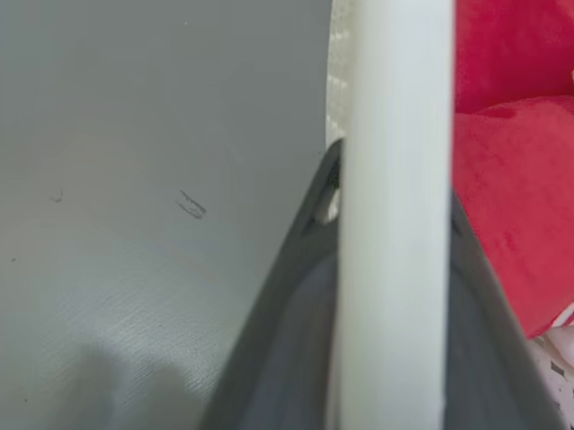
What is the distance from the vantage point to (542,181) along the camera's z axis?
0.426 ft

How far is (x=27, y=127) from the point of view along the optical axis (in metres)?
0.317

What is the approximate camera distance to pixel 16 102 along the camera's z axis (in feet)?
1.020

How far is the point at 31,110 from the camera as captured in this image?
0.314 meters
